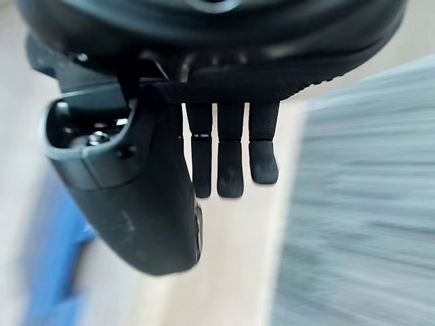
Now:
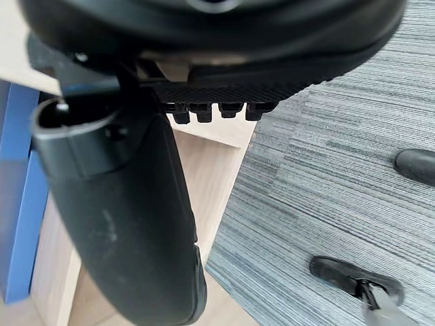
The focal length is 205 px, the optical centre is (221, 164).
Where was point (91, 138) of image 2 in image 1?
on the gripper
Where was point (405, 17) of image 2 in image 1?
[398, 96]
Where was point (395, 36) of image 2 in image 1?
[394, 114]
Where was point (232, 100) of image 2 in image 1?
on the gripper
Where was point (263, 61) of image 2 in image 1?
on the gripper
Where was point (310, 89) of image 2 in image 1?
[326, 174]
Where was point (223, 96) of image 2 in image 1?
on the gripper
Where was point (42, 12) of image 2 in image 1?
on the gripper
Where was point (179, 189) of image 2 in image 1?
on the gripper
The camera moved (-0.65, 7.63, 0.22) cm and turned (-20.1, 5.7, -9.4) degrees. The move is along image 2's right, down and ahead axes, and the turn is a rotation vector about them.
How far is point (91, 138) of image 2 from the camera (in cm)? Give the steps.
In image 1: it moves with the camera, so can't triangulate
Estimated depth ≈ 4.6 cm
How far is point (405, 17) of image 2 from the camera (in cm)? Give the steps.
In image 1: (398, 96)
Lens distortion: too large to triangulate
Estimated depth ≈ 46.6 cm
